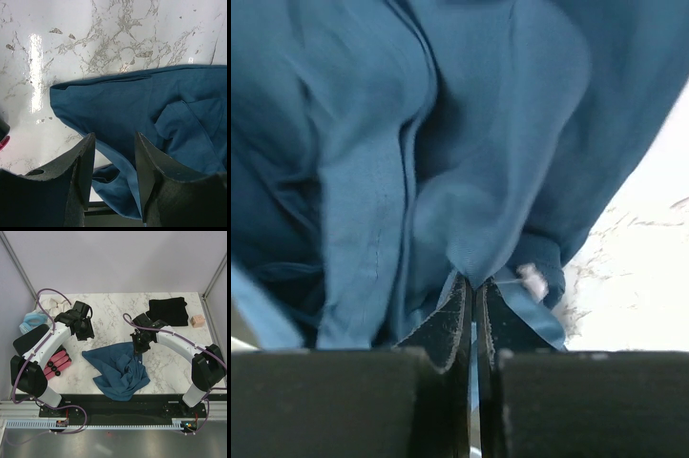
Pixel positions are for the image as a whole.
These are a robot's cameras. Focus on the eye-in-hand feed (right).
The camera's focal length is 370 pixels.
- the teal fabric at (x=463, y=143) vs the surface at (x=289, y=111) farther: the surface at (x=289, y=111)
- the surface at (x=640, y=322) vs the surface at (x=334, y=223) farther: the surface at (x=640, y=322)
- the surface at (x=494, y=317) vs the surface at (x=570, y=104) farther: the surface at (x=570, y=104)
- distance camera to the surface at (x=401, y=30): 17.6 cm
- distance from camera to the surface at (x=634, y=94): 16.6 cm
